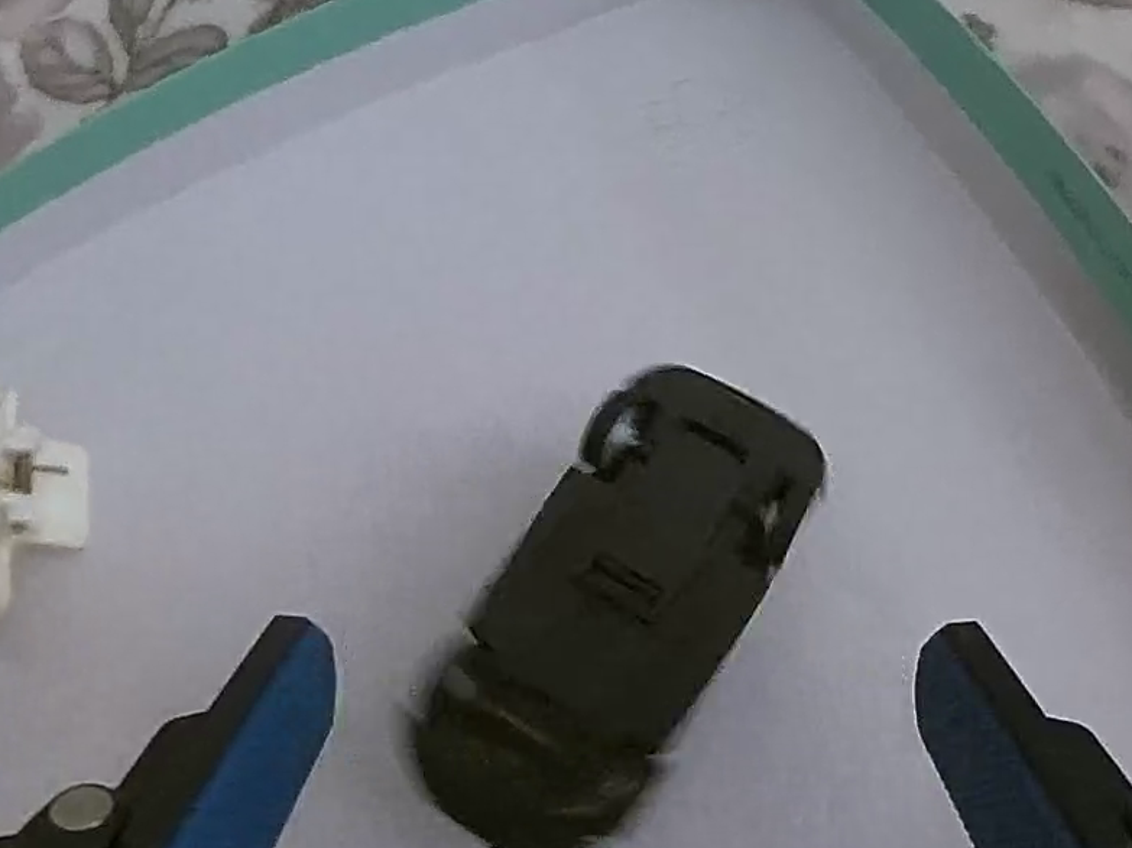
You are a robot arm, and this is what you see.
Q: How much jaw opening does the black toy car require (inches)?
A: 1.3
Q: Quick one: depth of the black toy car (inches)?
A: 4.7
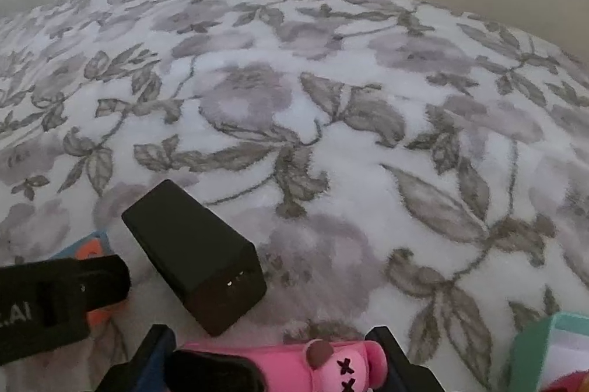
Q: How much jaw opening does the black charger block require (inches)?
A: 1.1
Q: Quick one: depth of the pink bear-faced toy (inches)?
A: 3.0
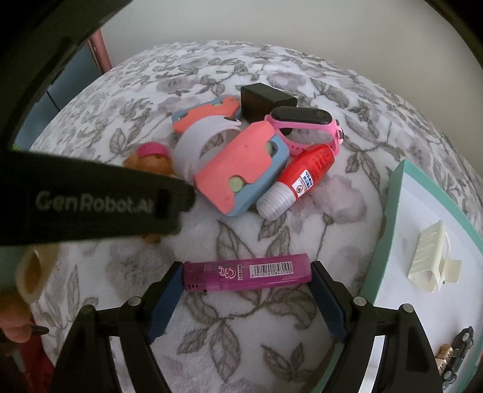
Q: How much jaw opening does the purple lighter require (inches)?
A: 0.7
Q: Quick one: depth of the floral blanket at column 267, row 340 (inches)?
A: 3.8
